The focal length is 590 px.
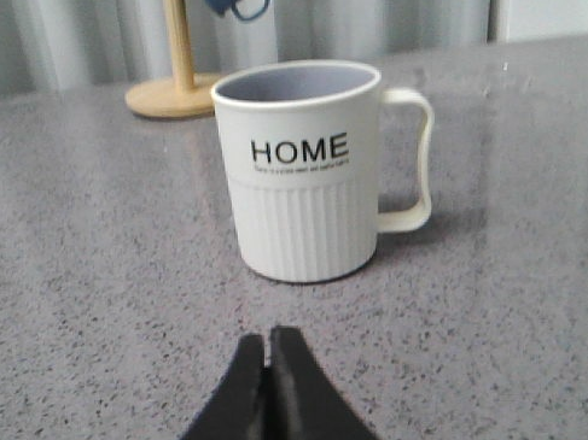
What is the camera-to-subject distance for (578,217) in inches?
13.57

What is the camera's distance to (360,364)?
24.6 cm

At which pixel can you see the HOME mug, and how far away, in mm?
[301,176], 273 mm

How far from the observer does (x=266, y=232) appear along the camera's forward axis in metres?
0.29

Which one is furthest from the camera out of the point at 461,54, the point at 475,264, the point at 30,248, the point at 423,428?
the point at 461,54

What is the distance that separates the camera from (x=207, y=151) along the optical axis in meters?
0.49

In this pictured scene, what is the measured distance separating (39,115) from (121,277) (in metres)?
0.40

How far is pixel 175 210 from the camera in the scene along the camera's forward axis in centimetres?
39.3

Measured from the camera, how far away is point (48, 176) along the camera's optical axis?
1.531ft

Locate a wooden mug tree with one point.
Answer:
[172,86]

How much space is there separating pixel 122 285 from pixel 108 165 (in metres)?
0.19

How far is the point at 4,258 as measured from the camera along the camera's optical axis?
13.76 inches

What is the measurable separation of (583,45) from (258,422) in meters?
0.76

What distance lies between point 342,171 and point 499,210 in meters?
0.13

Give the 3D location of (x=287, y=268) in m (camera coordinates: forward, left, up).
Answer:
(0.300, 0.003, -0.024)

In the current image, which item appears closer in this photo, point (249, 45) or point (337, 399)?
point (337, 399)

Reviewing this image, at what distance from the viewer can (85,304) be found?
30.0 centimetres

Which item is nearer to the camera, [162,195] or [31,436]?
[31,436]

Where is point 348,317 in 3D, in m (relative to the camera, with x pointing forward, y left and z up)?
(0.276, -0.025, -0.045)
